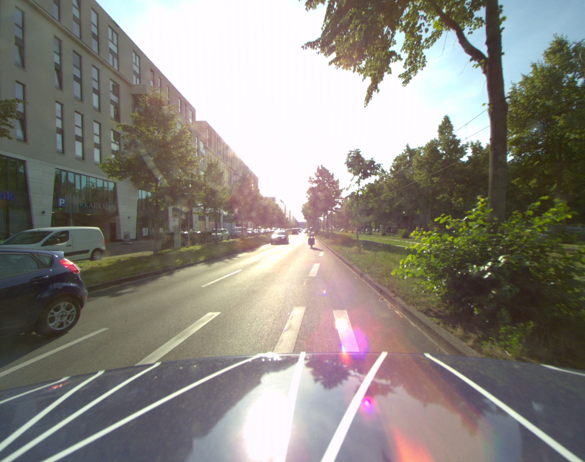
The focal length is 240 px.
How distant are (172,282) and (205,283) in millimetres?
1309

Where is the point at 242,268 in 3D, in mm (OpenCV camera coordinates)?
(-2208, 1701, 11048)

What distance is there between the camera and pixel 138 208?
3268cm

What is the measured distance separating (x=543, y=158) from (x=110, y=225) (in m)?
40.7

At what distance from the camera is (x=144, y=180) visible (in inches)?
542

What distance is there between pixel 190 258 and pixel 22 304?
36.7 feet

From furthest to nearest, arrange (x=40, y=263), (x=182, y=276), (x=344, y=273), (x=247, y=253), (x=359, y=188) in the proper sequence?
(x=247, y=253) > (x=359, y=188) > (x=182, y=276) > (x=344, y=273) > (x=40, y=263)

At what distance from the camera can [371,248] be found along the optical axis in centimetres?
1783

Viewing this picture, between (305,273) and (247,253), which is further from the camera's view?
(247,253)

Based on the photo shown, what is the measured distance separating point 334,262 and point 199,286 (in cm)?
653

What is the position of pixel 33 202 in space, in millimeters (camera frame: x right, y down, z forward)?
(-20616, -2240, 20366)

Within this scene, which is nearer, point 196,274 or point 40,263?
point 40,263

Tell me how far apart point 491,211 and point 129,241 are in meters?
34.8

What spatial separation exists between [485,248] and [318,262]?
8.72 meters

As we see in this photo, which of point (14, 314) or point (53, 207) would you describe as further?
point (53, 207)

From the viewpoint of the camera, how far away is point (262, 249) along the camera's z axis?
2042 cm

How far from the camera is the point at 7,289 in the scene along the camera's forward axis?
3901 millimetres

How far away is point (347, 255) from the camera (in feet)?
39.8

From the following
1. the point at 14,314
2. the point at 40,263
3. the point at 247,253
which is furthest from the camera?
the point at 247,253

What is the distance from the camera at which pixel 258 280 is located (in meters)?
8.38

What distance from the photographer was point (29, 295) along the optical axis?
3.63 metres

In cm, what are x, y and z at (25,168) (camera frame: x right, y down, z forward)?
(-2077, -486, 1995)

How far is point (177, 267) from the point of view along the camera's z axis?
1110 cm
